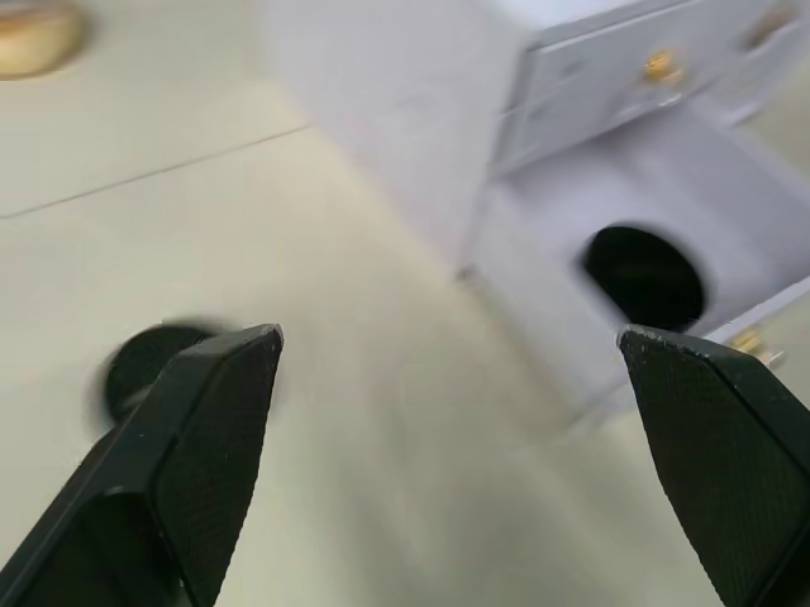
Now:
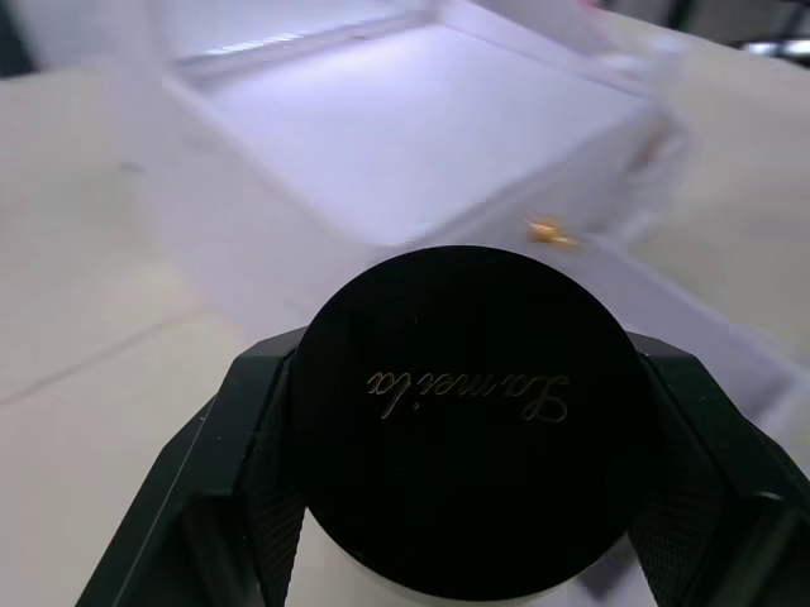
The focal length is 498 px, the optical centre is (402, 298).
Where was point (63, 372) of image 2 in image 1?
[206, 166]
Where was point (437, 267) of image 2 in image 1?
moved
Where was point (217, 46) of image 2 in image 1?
out of view
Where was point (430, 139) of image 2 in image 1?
out of view
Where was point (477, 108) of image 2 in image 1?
out of view
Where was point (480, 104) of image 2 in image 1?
out of view
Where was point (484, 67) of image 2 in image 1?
out of view
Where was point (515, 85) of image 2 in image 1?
out of view
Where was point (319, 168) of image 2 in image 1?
out of view
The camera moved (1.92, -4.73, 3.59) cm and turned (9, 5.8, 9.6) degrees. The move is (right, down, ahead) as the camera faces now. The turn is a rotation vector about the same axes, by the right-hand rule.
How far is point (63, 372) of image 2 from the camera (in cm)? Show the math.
In image 1: (206, 166)
Lens distortion: small
Without the rotation = (206, 166) rotated by (-9, -5.8, -9.6) degrees = (137, 282)
Shift in y = 282 - 372 = -90 px
Pixels from centre = 282 - 298 = -16 px
Depth = (focal length × move down - pixels from centre × move ahead) / shift = (498 × (-4.73) - (-16) × 3.59) / (-90) = (-2355.54 - (-57.44)) / (-90) = -2298.1 / (-90) = 25.5 cm
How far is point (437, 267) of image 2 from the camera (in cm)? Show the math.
In image 1: it moved, so can't triangulate
Depth ≈ 7.6 cm
